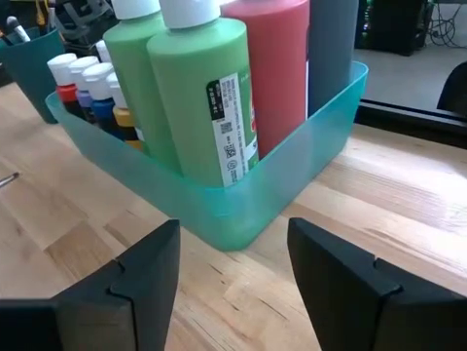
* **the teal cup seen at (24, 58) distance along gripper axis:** 28.8 cm
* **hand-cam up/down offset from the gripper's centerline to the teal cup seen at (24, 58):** up by 5.7 cm
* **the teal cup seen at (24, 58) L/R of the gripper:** left
